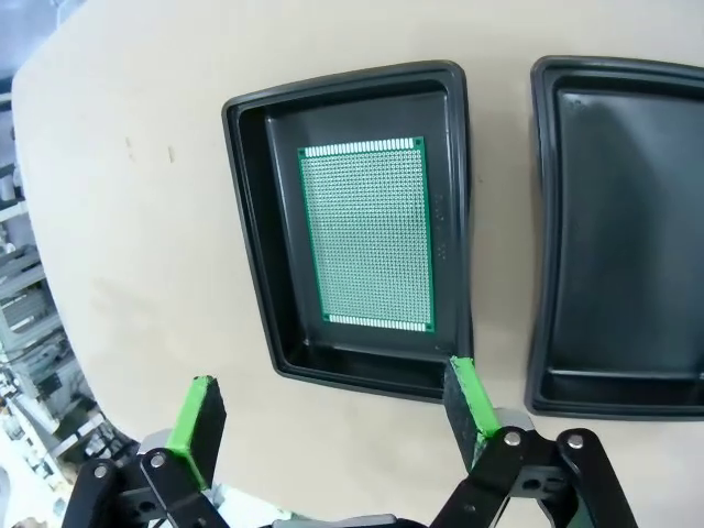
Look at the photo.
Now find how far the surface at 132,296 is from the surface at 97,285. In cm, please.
7.6 centimeters

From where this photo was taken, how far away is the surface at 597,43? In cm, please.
15.0 centimeters

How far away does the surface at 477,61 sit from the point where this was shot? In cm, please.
17.9 centimeters

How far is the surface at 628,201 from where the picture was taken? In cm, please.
17.1 centimeters

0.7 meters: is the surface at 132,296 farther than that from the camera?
no

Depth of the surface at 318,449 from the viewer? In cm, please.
34.1 centimeters

